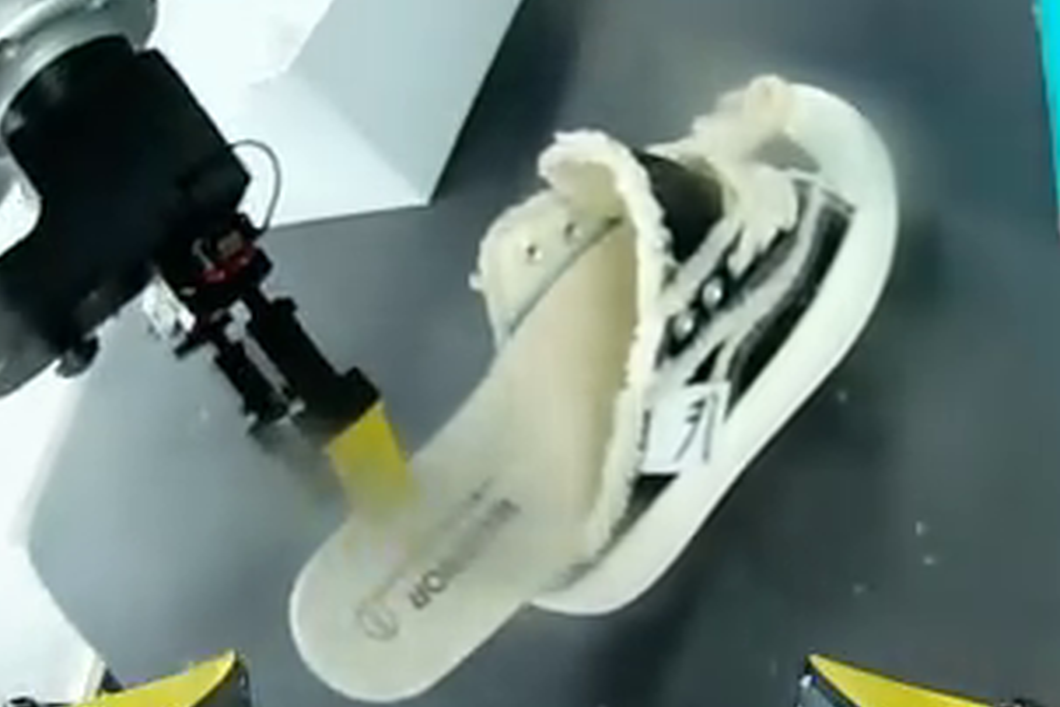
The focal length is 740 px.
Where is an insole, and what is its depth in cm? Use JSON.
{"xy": [428, 579], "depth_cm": 26.2}
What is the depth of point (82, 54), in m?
0.193
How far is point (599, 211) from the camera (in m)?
0.274
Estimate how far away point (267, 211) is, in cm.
54.9
